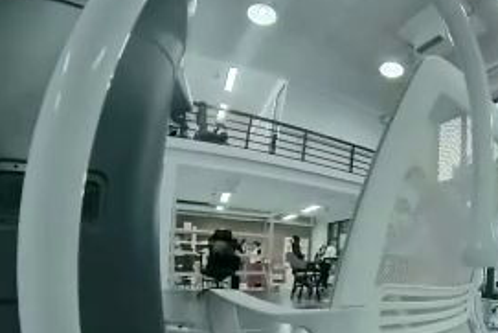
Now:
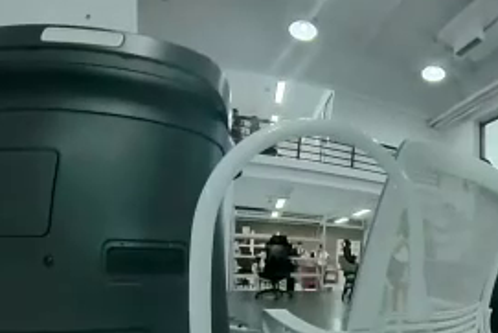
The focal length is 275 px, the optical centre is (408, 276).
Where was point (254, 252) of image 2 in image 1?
[196, 249]
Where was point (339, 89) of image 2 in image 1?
[293, 79]
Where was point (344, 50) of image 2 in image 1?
[302, 39]
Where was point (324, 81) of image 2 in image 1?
[278, 70]
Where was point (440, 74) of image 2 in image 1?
[398, 70]
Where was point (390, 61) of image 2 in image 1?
[348, 54]
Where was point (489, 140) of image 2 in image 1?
[443, 140]
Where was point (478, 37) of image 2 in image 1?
[440, 35]
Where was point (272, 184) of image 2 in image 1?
[219, 176]
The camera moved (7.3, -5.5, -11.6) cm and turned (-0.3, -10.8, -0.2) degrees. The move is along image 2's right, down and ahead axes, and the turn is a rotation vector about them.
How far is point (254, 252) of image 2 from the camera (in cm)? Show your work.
In image 1: (196, 249)
Lens distortion: too large to triangulate
Depth by eye ≈ 493.0 cm
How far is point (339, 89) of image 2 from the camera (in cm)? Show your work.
In image 1: (293, 79)
Lens distortion: too large to triangulate
Depth by eye ≈ 509.0 cm
